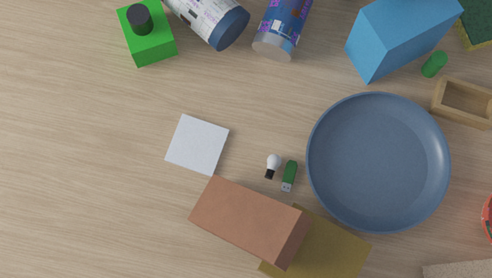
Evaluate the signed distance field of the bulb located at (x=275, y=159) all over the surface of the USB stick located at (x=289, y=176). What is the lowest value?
0.007 m.

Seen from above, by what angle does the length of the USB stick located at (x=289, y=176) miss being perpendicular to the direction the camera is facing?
75 degrees.

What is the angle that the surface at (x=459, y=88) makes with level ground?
88 degrees.

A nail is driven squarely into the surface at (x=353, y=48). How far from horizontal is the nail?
0 degrees.

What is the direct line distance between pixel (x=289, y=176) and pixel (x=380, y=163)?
0.124 m.

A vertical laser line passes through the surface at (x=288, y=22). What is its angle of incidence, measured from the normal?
20 degrees.

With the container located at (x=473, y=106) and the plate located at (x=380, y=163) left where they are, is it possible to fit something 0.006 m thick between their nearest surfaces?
Yes.

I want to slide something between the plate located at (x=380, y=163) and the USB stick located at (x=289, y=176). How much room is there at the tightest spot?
0.014 m.

